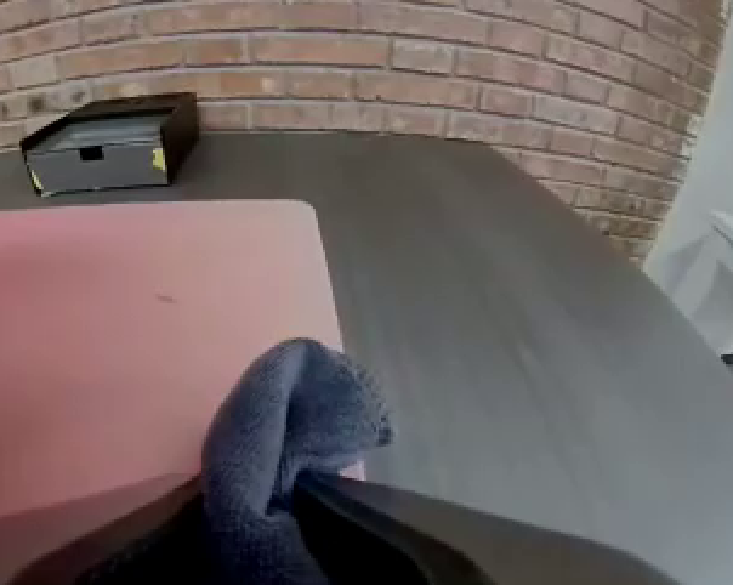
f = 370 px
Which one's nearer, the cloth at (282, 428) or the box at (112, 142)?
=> The cloth is the nearer one.
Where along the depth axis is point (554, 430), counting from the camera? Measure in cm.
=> It's roughly 21.5 cm from the lens.
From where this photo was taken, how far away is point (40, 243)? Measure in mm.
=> Roughly 268 mm.
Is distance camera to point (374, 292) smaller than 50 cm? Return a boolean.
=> true
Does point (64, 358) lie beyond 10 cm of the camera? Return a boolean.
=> true
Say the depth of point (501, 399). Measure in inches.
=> The depth is 9.0 in.
